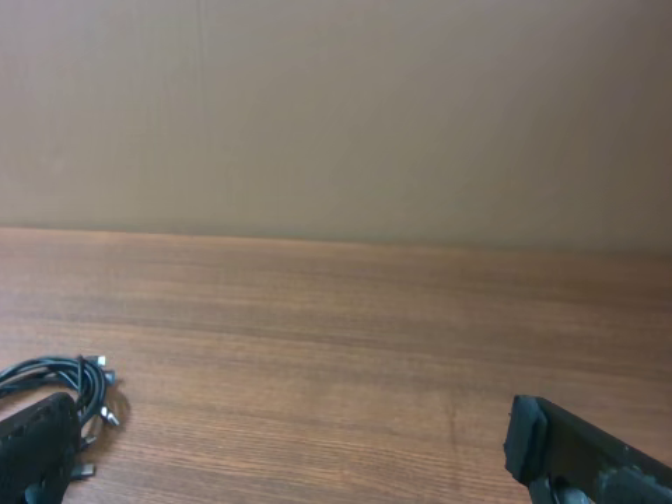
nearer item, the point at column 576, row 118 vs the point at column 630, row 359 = point at column 630, row 359
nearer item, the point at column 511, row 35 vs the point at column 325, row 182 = point at column 511, row 35
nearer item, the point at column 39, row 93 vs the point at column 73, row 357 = point at column 73, row 357
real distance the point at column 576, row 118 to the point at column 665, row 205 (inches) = 7
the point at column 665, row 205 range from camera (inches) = 24
